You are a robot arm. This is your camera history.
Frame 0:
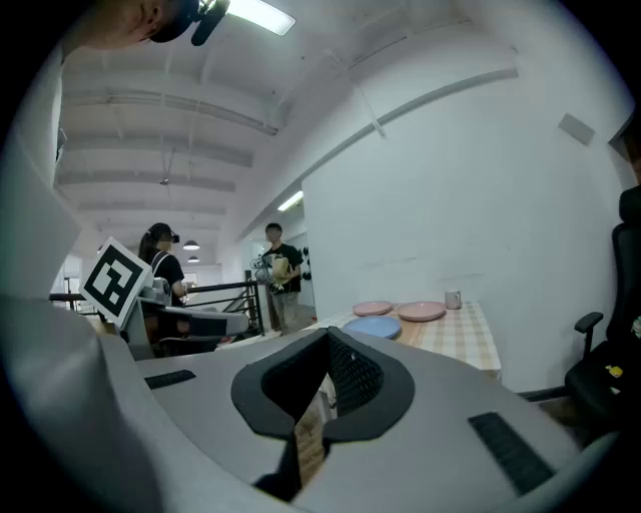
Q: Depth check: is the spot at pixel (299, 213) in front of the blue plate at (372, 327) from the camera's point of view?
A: no
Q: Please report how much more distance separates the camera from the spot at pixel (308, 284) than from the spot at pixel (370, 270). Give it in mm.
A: 2852
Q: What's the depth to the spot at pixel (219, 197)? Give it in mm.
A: 3975
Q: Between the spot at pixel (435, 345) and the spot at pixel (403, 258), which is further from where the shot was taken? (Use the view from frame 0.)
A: spot at pixel (403, 258)
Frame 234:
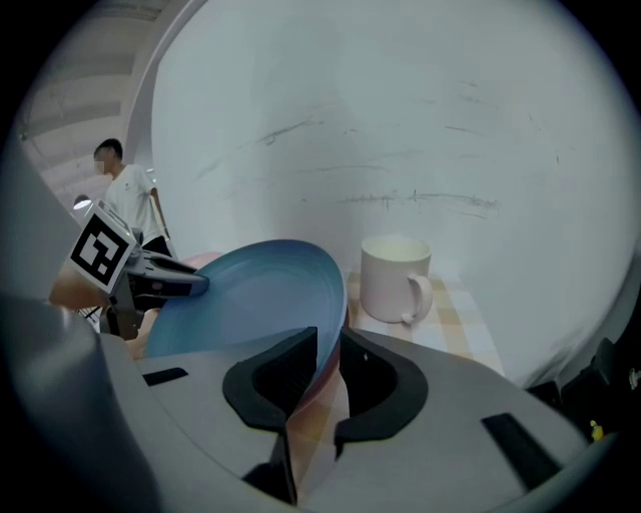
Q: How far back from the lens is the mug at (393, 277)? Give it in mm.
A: 140
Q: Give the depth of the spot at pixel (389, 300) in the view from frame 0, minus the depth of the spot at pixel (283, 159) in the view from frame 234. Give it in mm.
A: 710
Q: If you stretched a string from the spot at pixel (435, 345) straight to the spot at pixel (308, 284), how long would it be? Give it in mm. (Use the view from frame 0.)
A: 3686
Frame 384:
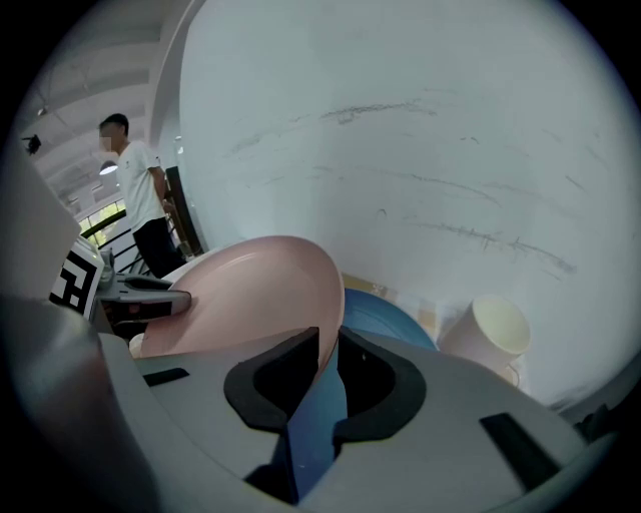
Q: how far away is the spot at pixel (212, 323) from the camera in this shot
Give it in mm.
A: 148
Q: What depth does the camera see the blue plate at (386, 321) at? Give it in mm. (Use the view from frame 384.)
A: 177
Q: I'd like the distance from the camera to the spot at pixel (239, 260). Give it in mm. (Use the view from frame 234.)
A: 226
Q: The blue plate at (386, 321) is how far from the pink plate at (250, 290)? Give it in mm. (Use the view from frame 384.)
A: 176
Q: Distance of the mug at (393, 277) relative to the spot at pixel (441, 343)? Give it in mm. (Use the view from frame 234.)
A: 101
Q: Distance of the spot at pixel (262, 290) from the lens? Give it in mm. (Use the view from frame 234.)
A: 195
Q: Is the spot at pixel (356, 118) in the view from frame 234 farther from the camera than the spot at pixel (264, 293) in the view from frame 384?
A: yes
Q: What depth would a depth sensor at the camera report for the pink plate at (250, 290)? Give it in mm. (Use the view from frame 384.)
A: 175
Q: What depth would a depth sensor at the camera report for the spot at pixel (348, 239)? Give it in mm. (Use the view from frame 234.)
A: 290
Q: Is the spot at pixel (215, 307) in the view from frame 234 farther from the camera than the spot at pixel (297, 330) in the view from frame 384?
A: yes
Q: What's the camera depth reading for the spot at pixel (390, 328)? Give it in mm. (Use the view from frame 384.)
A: 171
